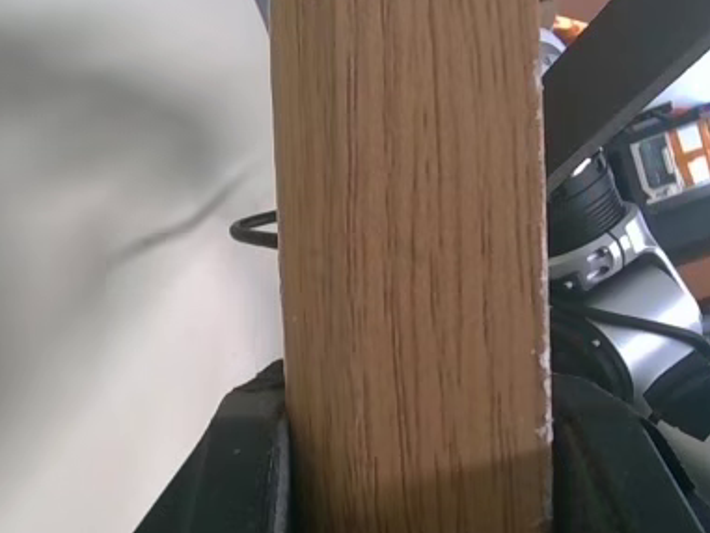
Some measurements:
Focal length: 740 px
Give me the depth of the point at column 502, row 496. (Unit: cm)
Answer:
around 7.3 cm
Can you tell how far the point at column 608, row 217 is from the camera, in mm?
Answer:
around 299 mm
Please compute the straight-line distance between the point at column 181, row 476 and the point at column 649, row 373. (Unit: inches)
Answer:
around 10.8 in
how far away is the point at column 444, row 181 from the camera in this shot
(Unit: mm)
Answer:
around 79 mm
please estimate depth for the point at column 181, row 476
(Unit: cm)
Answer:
around 6.9 cm
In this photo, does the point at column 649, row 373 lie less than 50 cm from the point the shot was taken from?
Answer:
yes
